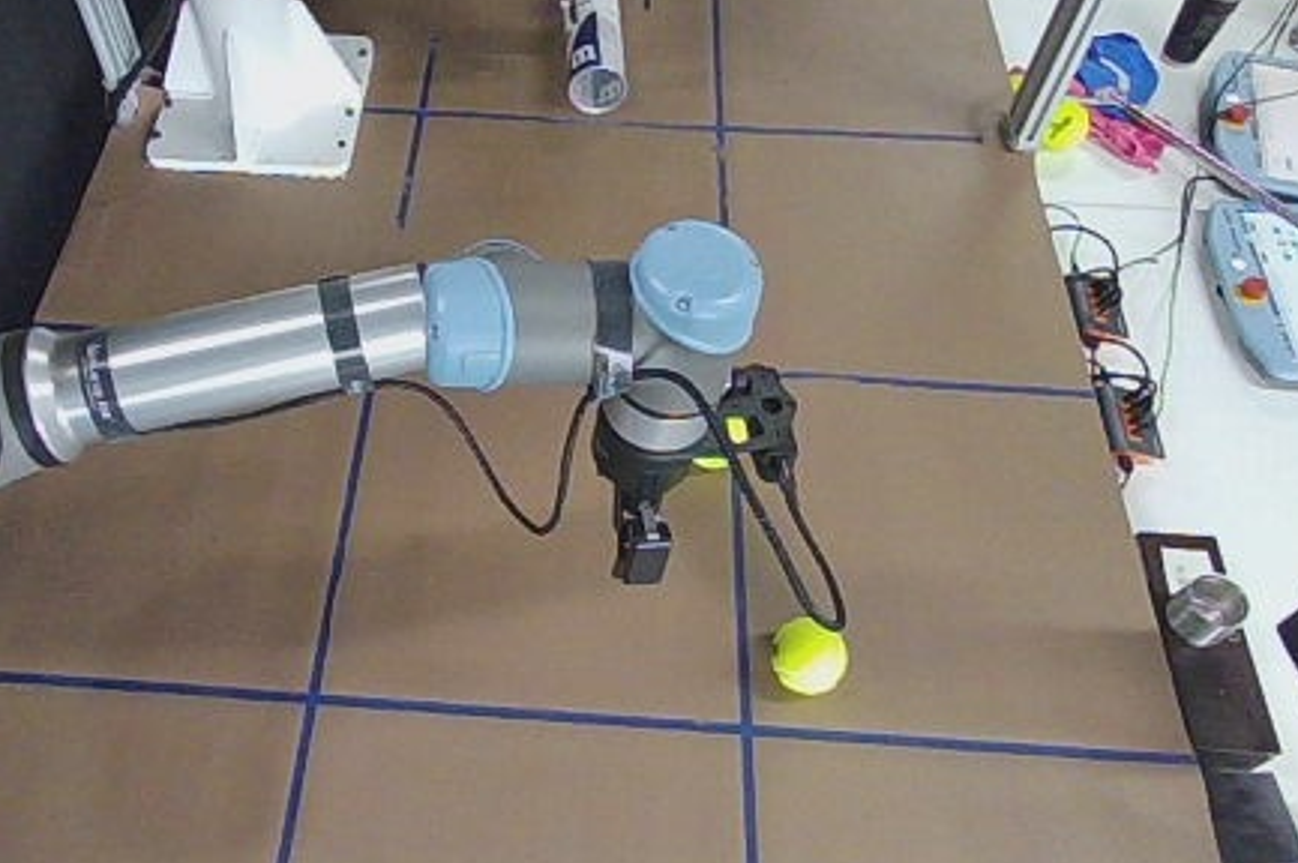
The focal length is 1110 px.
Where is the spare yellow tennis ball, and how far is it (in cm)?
(1065, 124), 155.1 cm
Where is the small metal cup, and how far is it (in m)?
(1203, 612), 1.074 m
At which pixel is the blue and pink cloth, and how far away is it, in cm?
(1122, 64), 167.7 cm
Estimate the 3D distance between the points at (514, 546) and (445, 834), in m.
0.280
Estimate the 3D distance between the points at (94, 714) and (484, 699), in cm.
35.6
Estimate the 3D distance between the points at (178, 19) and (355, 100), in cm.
23.8
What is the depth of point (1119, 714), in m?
1.012
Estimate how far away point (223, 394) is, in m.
0.743
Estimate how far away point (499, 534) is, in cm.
111.7
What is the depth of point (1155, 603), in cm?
107.9
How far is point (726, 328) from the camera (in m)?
0.621
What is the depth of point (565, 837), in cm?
95.3
